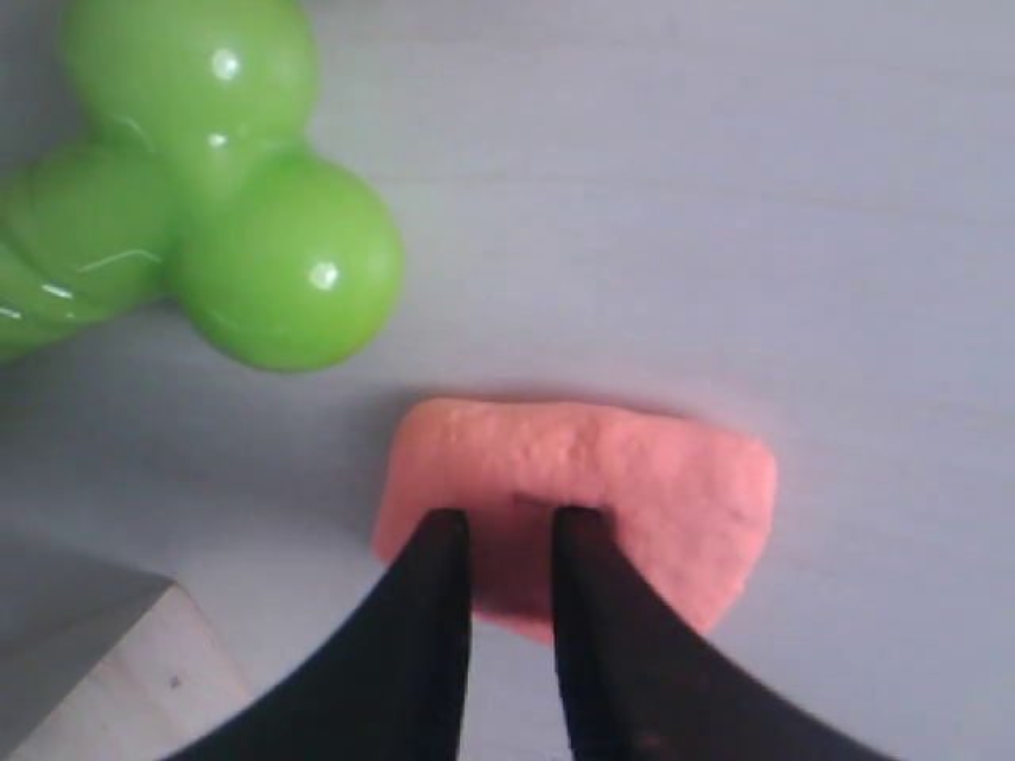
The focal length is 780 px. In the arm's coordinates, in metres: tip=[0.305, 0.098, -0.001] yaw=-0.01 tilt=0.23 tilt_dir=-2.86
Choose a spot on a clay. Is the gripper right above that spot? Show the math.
Clay: pixel (651, 478)
Spot straight below the gripper: (515, 569)
Error right in the image ≈ 0.018 m
Error up in the image ≈ 0.018 m
Image right, in the arm's axes = (cos(yaw), sin(yaw)) = (cos(-0.01), sin(-0.01)) = (1.000, -0.010)
Image up, in the arm's axes = (-sin(yaw), cos(yaw)) = (0.010, 1.000)
Move = error right · image right + error up · image up = 0.018 · (1.000, -0.010) + 0.018 · (0.010, 1.000) = (0.018, 0.018) m
Target = tip + move = (0.305, 0.098) + (0.018, 0.018) = (0.323, 0.116) m
Length of the move = √(0.018² + 0.018²) = 0.025 m
Lined up (within 0.02 m)? 0.025 ≥ 0.02, so no
